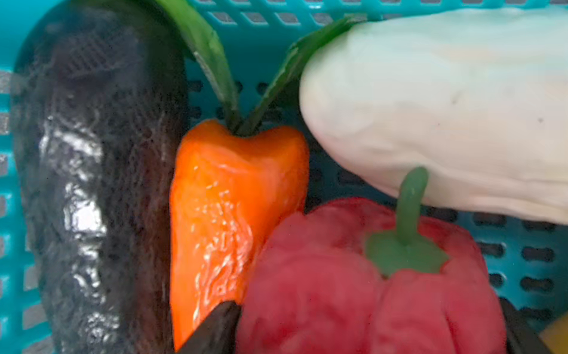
Query: Out of the spot at pixel (198, 130) and the spot at pixel (450, 306), which one is the farther away?
a. the spot at pixel (198, 130) b. the spot at pixel (450, 306)
Result: a
Query: Give the depth of the spot at pixel (233, 153) relative to the camera.
a. 11.0 centimeters b. 5.5 centimeters
Result: a
Query: How far is the spot at pixel (496, 158) from where the picture was taken?
a. 8.3 centimeters b. 13.4 centimeters c. 21.8 centimeters
Result: a
Query: For my depth test, please say which of the spot at pixel (433, 326) and the spot at pixel (291, 60) is the farther object.
a. the spot at pixel (433, 326) b. the spot at pixel (291, 60)
Result: b
